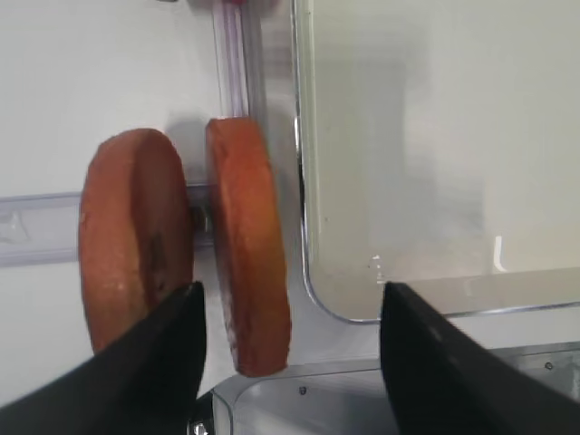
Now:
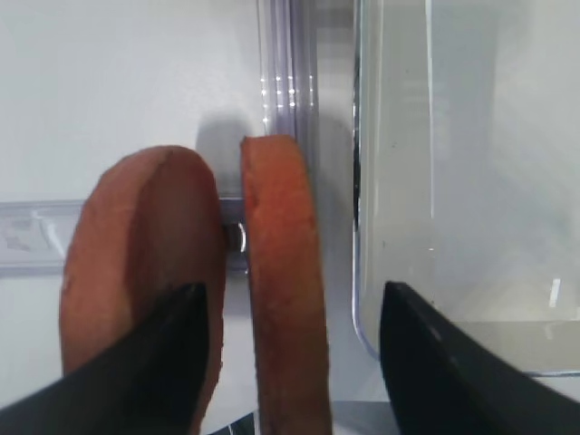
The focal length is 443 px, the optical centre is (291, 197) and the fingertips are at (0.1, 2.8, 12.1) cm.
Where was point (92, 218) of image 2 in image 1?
[99, 171]
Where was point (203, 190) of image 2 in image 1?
[175, 170]
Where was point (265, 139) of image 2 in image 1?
[228, 120]
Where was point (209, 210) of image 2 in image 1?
[180, 191]
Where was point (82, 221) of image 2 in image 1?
[91, 176]
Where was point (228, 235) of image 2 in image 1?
[194, 216]
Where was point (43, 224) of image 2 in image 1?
[22, 217]
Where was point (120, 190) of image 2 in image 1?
[119, 152]
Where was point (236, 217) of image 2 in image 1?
[200, 200]
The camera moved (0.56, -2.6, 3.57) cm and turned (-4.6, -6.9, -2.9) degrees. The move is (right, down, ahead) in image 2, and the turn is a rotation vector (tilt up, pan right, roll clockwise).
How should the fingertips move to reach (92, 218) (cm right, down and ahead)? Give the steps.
Match in image 1: (99, 171)
Lens distortion: small
Without the rotation = (99, 171) rotated by (4.6, 6.9, 2.9) degrees = (161, 129)
Shift in y = 129 - 218 = -89 px
Pixels from centre = 129 - 197 = -68 px
Depth = (focal length * move down - pixels from centre * move ahead) / shift = (443 * (-2.6) - (-68) * 3.57) / (-89) = (-1151.8 - (-242.76)) / (-89) = -909.04 / (-89) = 10.2 cm
Right of the camera = (x - centre x) * depth / focal length = (92 - 291) * 10.2 / 443 = -4.6 cm
Down from the camera = (y - centre y) * depth / focal length = (218 - 197) * 10.2 / 443 = 0.5 cm
From the fingertips = (right, down, depth) - fingertips = (-4.6, 0.5, 10.2) - (0.1, 2.8, 12.1) = (-4.7, -2.3, -1.9) cm
If I closed now, would that point be between the fingertips? no
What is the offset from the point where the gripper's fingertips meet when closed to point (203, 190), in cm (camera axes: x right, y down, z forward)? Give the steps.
Match in image 1: (175, 170)
Lens distortion: small
Without the rotation = (175, 170) rotated by (4.6, 6.9, 2.9) degrees = (232, 131)
Shift in y = 131 - 190 = -59 px
Pixels from centre = 131 - 197 = -66 px
Depth = (focal length * move down - pixels from centre * move ahead) / shift = (443 * (-2.6) - (-66) * 3.57) / (-59) = (-1151.8 - (-235.62)) / (-59) = -916.18 / (-59) = 15.5 cm
Right of the camera = (x - centre x) * depth / focal length = (203 - 291) * 15.5 / 443 = -3.1 cm
Down from the camera = (y - centre y) * depth / focal length = (190 - 197) * 15.5 / 443 = -0.2 cm
From the fingertips = (right, down, depth) - fingertips = (-3.1, -0.2, 15.5) - (0.1, 2.8, 12.1) = (-3.2, -3.0, 3.4) cm
If I closed now, would that point be between the fingertips? no
